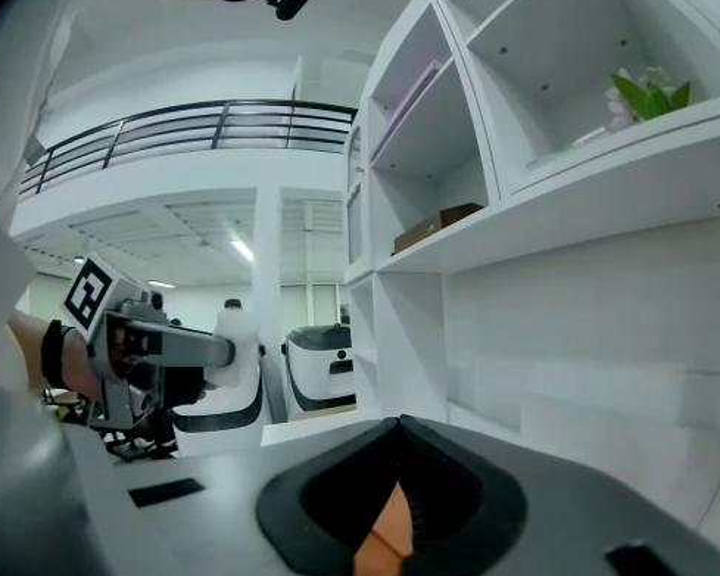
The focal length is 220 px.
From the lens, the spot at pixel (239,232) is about 348 cm away.
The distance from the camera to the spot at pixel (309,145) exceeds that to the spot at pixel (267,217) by 47 cm.
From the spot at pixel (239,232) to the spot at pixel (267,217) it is 176 cm.
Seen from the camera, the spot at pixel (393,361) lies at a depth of 60 cm.
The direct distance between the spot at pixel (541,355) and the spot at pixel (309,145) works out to 311 cm.
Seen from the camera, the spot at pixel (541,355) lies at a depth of 38 cm.
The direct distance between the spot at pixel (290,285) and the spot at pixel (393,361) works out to 359 cm.
